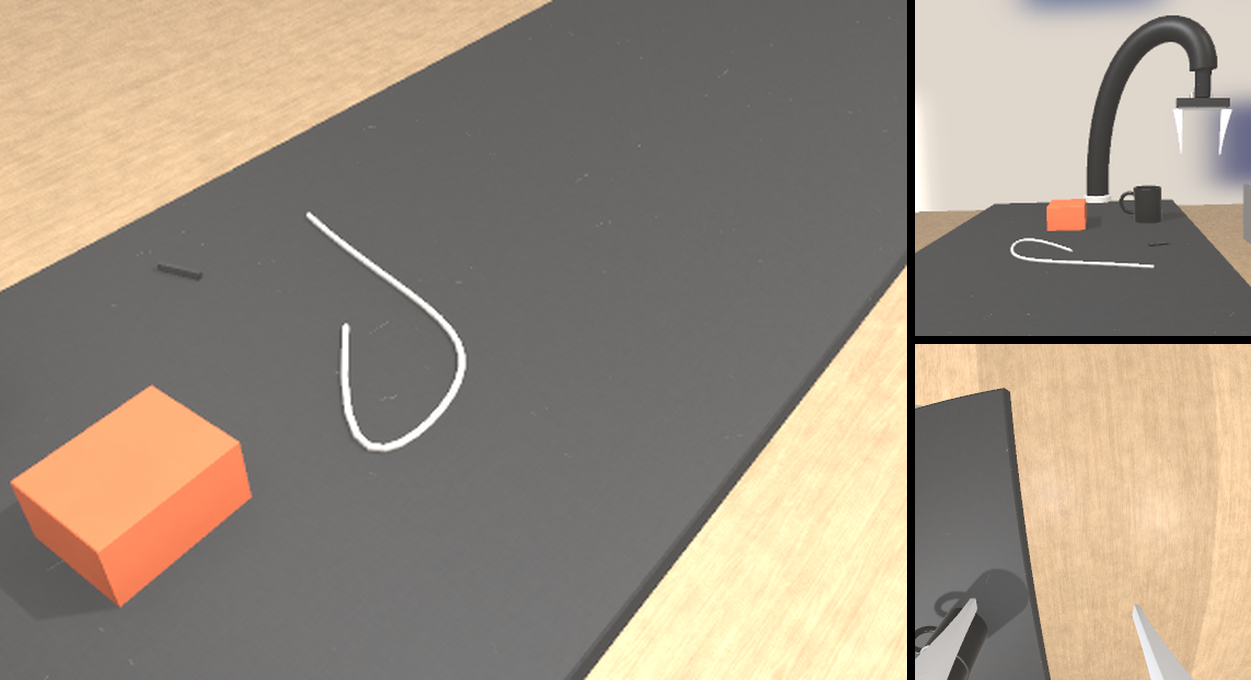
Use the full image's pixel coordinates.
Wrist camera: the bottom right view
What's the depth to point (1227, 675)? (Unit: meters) 1.348 m
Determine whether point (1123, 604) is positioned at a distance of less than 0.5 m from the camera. no
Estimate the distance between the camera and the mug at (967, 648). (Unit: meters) 0.280 m
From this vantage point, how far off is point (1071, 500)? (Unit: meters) 1.084 m
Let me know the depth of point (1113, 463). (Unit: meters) 1.049 m
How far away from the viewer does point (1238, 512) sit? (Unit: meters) 1.097 m
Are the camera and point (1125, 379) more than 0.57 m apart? yes
